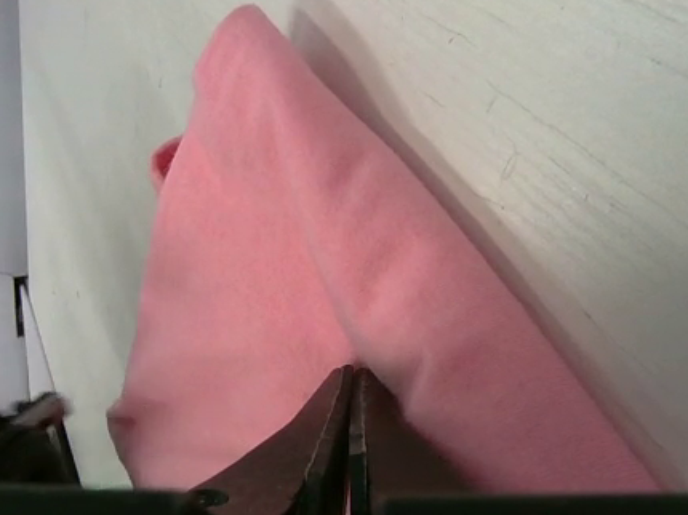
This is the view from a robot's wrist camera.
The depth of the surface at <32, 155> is 620 mm.
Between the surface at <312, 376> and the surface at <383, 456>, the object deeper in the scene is the surface at <312, 376>.
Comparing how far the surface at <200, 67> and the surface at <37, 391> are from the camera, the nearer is the surface at <200, 67>.
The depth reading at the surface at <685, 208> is 83 mm.
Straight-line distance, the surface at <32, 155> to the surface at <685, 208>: 642 mm.
